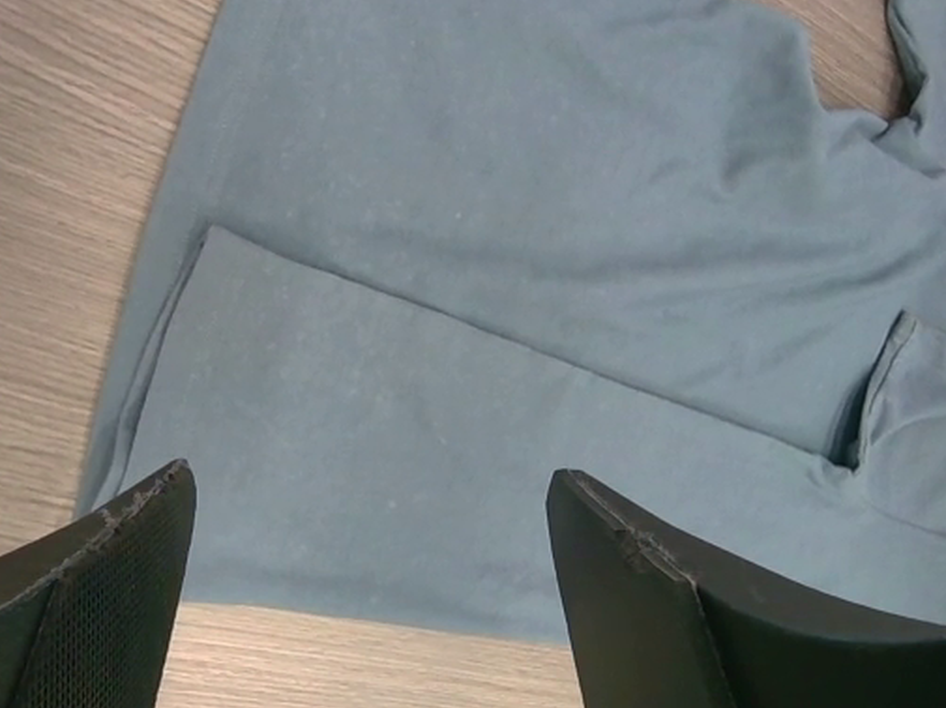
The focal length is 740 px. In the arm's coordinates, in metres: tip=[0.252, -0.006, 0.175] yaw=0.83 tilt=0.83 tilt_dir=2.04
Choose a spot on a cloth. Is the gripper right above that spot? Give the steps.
Cloth: at (544, 182)
Spot straight below the gripper: (236, 385)
Offset right in the image ≈ 0.141 m
Offset up in the image ≈ 0.089 m
Image right, in the arm's axes = (cos(yaw), sin(yaw)) = (cos(0.83), sin(0.83)) = (0.675, 0.738)
Image up, in the arm's axes = (-sin(yaw), cos(yaw)) = (-0.738, 0.675)
Move = offset right × image right + offset up × image up = 0.141 × (0.675, 0.738) + 0.089 × (-0.738, 0.675) = (0.029, 0.164) m
Goal = tip + move = (0.252, -0.006) + (0.029, 0.164) = (0.281, 0.158) m
Distance to move = √(0.029² + 0.164²) = 0.167 m
Lined up (within 0.02 m)? 0.167 ≥ 0.02, so no
